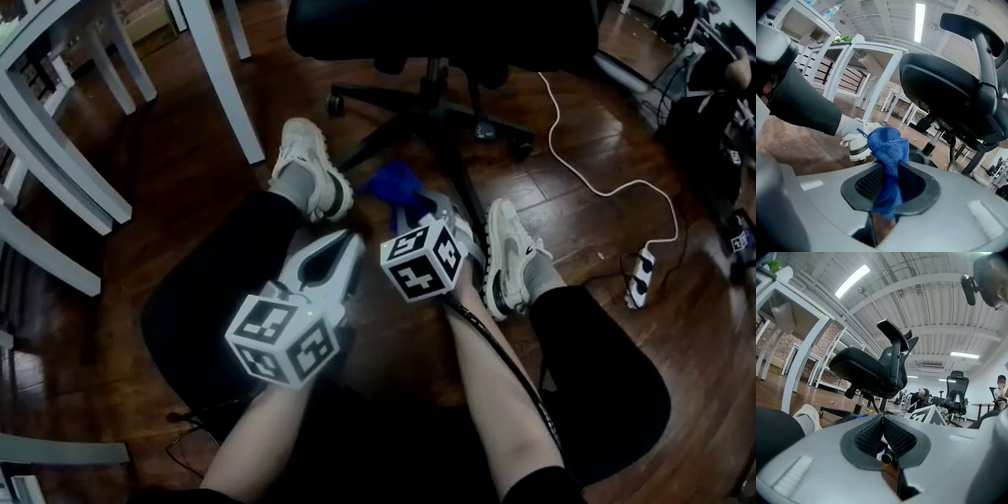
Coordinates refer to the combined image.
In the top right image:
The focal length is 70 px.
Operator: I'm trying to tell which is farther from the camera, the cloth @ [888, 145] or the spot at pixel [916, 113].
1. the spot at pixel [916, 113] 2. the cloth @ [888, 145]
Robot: 1
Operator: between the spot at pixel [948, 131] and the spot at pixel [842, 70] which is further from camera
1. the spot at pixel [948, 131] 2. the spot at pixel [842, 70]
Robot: 2
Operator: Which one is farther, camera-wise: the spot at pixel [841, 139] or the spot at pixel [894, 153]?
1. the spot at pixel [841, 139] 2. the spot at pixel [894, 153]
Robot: 1
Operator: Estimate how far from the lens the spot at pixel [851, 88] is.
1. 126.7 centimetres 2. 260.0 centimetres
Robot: 2
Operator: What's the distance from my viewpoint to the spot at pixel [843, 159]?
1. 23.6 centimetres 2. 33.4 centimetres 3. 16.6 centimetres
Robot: 2
